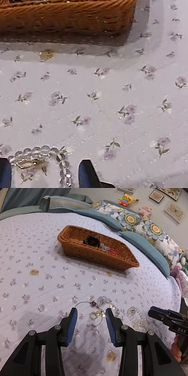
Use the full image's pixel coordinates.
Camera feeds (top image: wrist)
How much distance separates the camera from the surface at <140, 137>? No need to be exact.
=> The depth is 17 centimeters.
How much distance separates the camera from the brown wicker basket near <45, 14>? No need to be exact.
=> The depth is 24 centimeters.
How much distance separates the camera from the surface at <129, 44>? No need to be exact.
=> The depth is 25 centimeters.
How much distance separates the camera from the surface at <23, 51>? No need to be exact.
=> The depth is 27 centimeters.
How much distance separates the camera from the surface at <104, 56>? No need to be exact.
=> The depth is 24 centimeters.
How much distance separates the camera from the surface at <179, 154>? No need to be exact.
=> The depth is 15 centimeters.
